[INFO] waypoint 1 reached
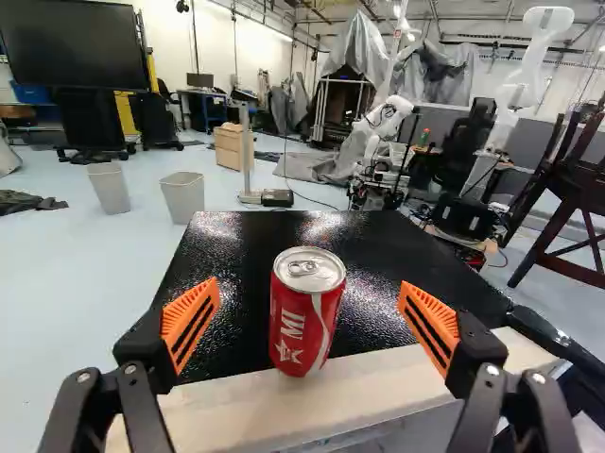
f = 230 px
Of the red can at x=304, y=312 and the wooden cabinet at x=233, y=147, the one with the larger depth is the wooden cabinet.
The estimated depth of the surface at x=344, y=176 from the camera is 314 centimetres.
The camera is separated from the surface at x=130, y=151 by 355 centimetres.
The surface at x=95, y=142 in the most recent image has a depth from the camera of 317 centimetres.
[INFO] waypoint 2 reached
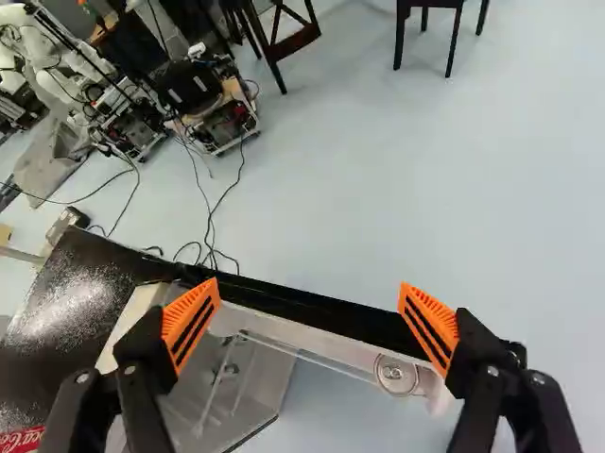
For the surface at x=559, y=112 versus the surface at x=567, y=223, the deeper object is the surface at x=559, y=112.
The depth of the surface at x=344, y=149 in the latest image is 141 centimetres.
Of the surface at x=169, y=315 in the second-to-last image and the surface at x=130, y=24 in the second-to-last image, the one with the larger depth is the surface at x=130, y=24 in the second-to-last image.
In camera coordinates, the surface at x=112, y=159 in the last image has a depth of 228 centimetres.
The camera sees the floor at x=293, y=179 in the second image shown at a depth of 144 centimetres.
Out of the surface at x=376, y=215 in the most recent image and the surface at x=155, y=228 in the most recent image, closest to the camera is the surface at x=376, y=215 in the most recent image.
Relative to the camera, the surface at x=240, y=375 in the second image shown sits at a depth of 80 centimetres.
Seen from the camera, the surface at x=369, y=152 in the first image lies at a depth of 228 centimetres.
